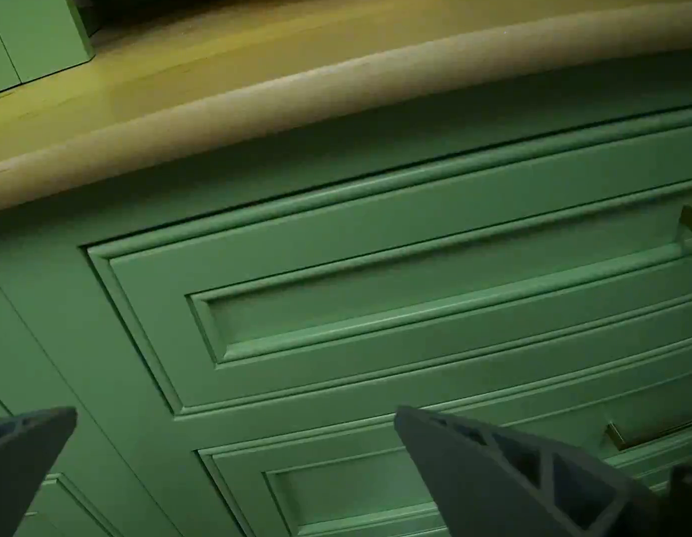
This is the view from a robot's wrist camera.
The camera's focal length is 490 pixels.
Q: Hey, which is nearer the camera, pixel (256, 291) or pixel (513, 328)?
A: Pixel (256, 291)
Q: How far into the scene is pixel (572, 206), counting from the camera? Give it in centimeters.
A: 30.1 centimetres
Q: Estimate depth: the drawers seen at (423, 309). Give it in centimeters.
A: 32.5 centimetres
